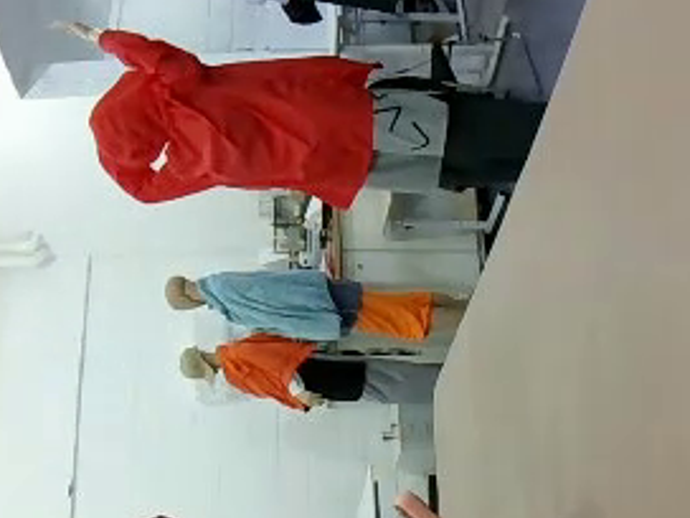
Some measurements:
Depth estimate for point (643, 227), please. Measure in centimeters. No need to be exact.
56 centimeters
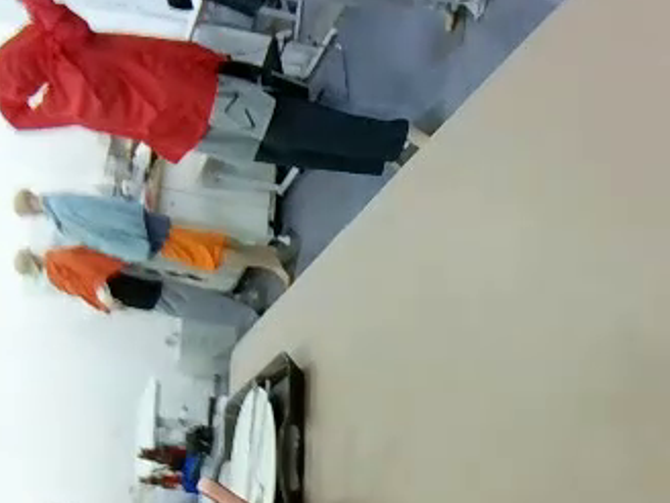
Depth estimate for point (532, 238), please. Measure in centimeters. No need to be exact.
52 centimeters
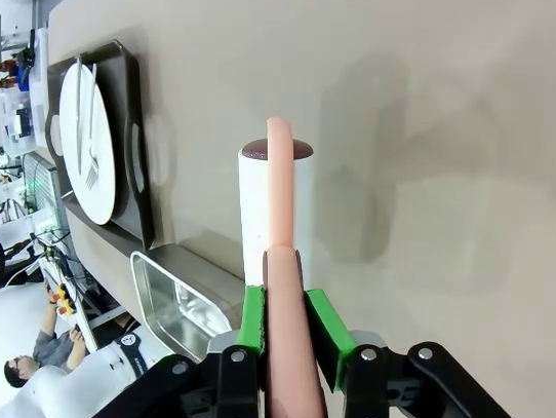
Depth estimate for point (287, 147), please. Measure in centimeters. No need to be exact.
17 centimeters
